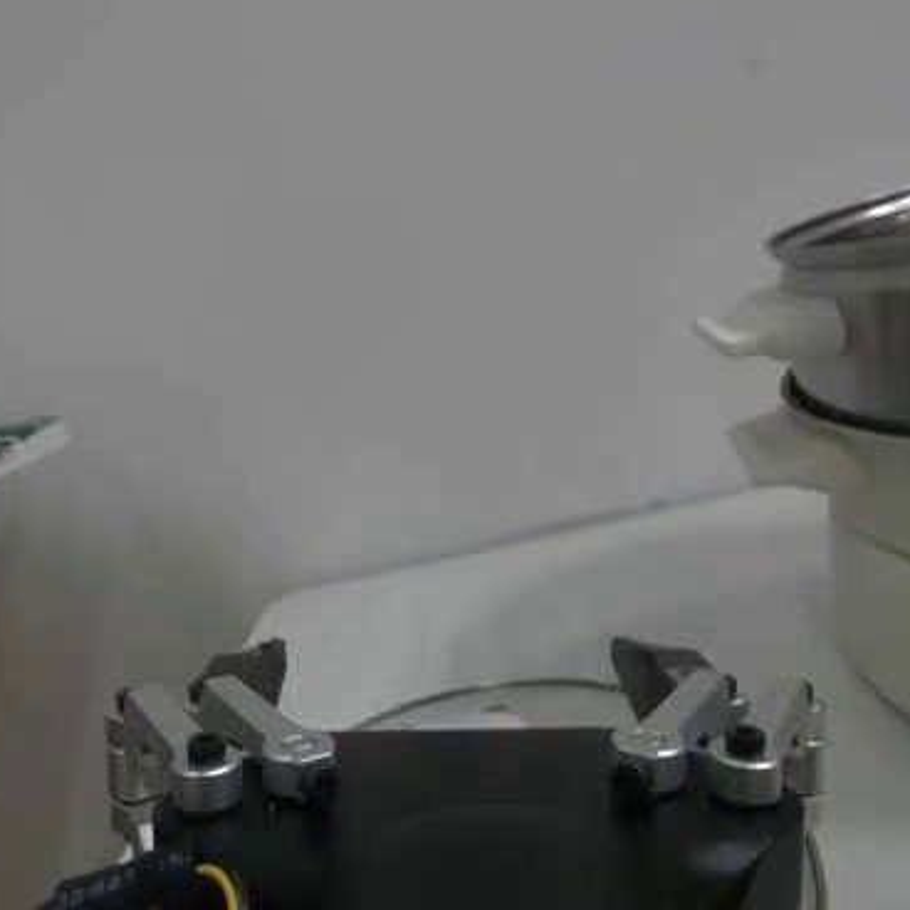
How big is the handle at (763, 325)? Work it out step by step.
Physical size ≈ 6.3 cm
Opposite edges: (696, 325), (844, 325)
Size in the image = 844 − 696 = 148 px
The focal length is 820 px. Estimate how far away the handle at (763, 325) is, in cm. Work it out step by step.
Depth = focal length × physical size / size in the image = 820 × 6.3 / 148 = 34.9 cm
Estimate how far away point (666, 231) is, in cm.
63.6
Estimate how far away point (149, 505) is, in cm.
74.9
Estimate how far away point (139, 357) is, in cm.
71.1
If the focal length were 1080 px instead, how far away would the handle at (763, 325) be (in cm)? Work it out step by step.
Depth = focal length × physical size / size in the image = 1080 × 6.3 / 148 = 46.0 cm
